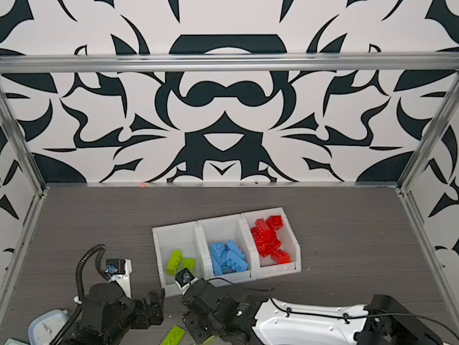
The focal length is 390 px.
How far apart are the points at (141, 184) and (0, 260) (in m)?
0.469
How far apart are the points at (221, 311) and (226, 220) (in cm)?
38.6
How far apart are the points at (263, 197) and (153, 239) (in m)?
0.424
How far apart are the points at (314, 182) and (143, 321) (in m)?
0.791
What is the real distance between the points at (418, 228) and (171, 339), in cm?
84.0
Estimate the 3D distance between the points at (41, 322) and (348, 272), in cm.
78.7
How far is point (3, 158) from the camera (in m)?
1.068
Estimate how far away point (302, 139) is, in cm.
117.6
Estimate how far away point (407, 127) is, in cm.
113.7
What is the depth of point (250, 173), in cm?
125.5
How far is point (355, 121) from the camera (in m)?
1.123
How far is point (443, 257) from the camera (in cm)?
112.3
